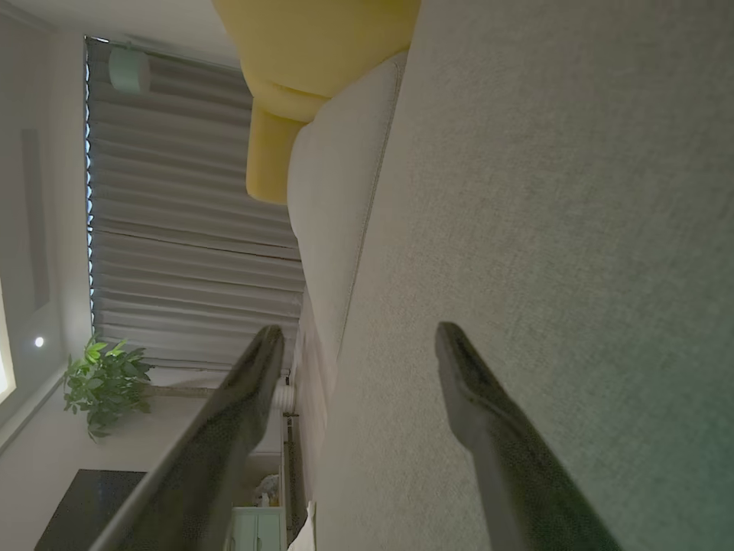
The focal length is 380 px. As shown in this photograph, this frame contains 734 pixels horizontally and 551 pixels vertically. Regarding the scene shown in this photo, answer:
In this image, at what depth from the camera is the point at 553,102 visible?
0.519 feet

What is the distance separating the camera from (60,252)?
3318mm

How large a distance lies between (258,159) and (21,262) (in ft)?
6.900

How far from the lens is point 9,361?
2652 millimetres

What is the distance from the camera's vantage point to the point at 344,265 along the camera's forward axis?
25.74 inches

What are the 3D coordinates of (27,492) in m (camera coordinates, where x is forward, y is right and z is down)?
(2.275, -2.294, 1.458)

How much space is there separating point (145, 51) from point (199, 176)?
3.324ft

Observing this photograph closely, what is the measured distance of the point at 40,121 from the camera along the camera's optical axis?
9.631ft

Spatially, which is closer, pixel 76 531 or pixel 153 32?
pixel 76 531

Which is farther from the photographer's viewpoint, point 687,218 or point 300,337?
point 300,337

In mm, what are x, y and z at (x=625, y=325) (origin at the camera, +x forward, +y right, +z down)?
(117, 80, 16)

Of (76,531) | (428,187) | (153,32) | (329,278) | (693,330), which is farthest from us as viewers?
(153,32)

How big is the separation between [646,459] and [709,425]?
0.020 metres

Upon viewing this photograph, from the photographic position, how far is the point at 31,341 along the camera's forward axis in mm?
3033

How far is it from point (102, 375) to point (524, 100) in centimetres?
365.8

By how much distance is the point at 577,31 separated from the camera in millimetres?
152

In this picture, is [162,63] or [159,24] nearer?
[159,24]

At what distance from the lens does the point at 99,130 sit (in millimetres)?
3196

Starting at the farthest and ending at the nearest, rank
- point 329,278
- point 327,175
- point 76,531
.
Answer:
1. point 76,531
2. point 327,175
3. point 329,278

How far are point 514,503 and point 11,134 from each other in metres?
3.776

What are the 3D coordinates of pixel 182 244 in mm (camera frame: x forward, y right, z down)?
(3606, -1781, -298)

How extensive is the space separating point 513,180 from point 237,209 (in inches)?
146.57

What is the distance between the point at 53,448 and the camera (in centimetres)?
265.3
